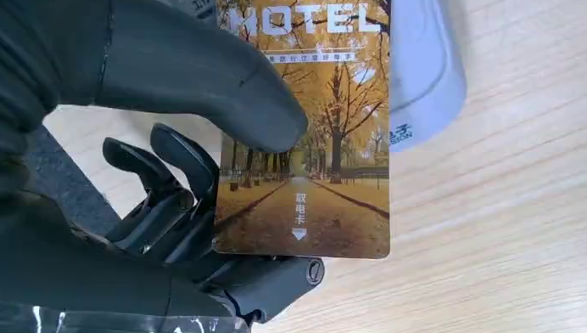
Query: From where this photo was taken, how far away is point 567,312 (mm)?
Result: 196 mm
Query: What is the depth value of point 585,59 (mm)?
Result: 140 mm
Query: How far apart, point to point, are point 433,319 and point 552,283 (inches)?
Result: 2.5 in
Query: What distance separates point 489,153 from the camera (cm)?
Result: 15.9 cm
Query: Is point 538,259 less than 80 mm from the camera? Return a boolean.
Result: false
